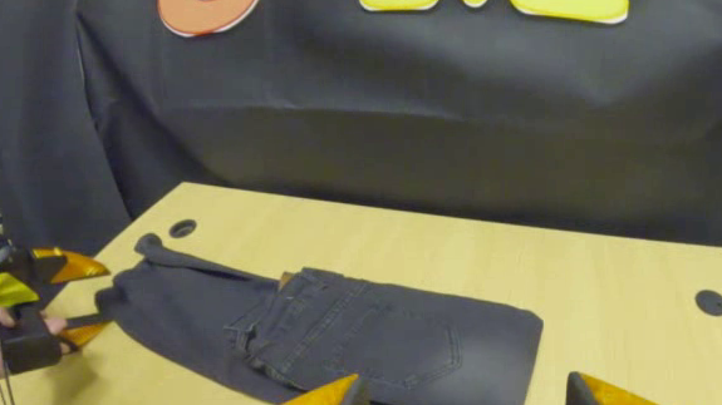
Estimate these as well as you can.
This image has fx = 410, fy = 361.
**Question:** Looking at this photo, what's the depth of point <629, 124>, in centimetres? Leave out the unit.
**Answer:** 44.5

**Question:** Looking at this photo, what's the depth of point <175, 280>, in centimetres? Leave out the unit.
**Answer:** 52.6

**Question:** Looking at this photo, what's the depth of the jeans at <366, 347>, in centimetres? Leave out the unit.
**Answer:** 37.4

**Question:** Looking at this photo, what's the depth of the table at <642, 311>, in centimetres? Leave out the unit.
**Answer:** 40.5

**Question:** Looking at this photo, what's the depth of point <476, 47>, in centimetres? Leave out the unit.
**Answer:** 48.0

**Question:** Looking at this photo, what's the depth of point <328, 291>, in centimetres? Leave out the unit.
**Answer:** 45.6

